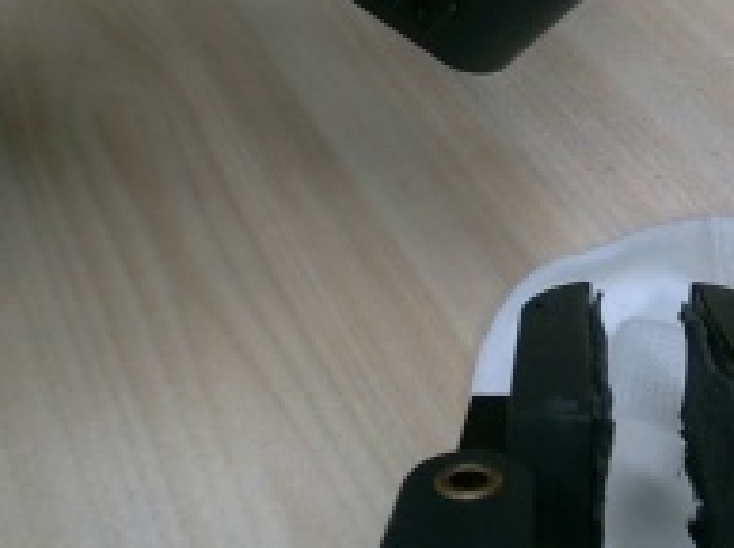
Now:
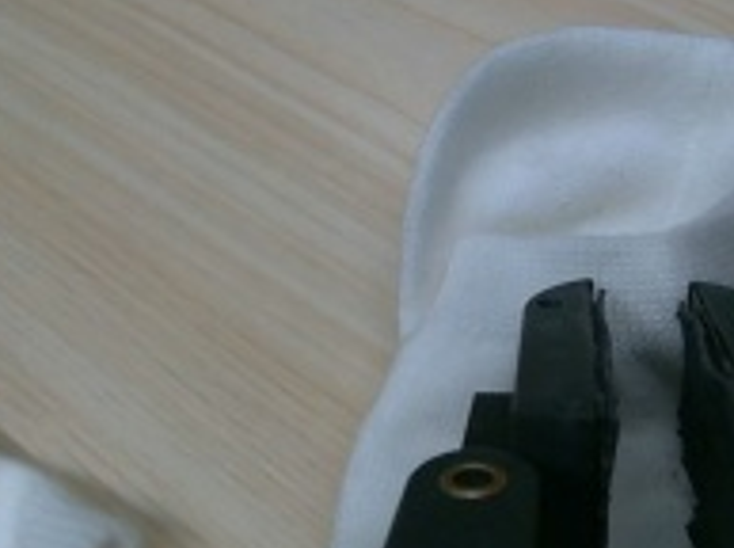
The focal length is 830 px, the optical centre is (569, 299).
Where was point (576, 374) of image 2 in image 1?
on the gripper
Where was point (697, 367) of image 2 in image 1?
on the gripper
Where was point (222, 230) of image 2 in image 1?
out of view
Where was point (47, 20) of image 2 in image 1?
out of view
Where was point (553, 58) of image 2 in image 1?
out of view
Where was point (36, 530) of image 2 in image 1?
out of view
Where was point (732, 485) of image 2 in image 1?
on the gripper
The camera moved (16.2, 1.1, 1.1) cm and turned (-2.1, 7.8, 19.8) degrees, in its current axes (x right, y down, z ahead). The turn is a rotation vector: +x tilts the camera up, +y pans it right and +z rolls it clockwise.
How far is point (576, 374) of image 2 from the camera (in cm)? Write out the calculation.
Match in image 1: it moves with the camera, so can't triangulate
Depth ≈ 7.9 cm
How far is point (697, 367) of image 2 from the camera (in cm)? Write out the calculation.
Match in image 1: it moves with the camera, so can't triangulate
Depth ≈ 8.5 cm
